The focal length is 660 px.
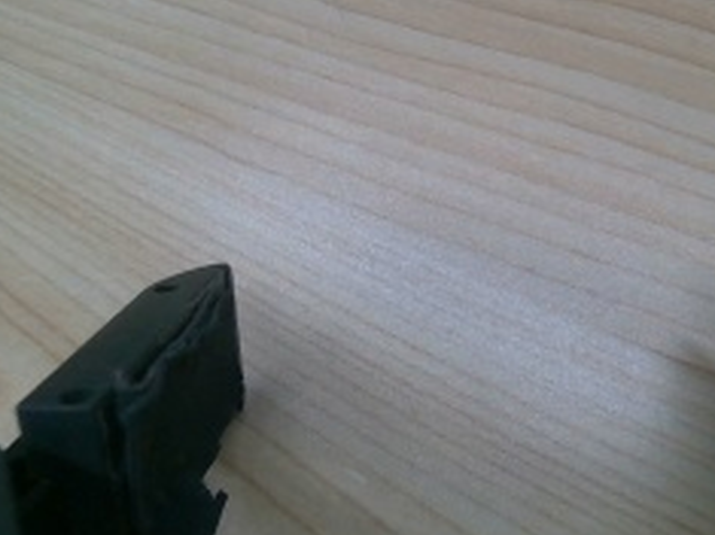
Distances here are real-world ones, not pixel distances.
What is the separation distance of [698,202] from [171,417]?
97mm

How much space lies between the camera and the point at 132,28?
149mm

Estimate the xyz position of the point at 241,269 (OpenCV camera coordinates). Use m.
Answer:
(-0.020, 0.000, 0.119)

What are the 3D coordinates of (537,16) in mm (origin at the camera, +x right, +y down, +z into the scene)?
(39, -55, 140)

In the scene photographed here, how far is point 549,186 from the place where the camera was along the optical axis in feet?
0.393

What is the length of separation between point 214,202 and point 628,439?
83mm

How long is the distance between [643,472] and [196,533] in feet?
0.208

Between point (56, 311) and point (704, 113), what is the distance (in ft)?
0.412

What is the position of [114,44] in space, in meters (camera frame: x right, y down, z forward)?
(-0.052, -0.048, 0.147)

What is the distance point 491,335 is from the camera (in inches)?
4.25

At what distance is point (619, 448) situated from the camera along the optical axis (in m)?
0.097

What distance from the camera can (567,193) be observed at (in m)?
0.119

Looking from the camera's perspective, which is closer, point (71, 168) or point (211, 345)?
point (211, 345)

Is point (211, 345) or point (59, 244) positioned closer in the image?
point (211, 345)

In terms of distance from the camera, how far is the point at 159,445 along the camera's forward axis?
2.72 inches

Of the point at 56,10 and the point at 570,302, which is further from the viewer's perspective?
the point at 56,10

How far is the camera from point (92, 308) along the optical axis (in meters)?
0.118

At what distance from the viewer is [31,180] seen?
13.2 cm

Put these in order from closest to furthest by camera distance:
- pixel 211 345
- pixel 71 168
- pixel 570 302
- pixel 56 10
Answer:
pixel 211 345 → pixel 570 302 → pixel 71 168 → pixel 56 10

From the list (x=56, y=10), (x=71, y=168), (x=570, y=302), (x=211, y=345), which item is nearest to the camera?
(x=211, y=345)

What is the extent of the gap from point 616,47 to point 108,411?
12.1cm

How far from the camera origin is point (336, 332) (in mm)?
111

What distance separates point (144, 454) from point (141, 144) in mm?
83
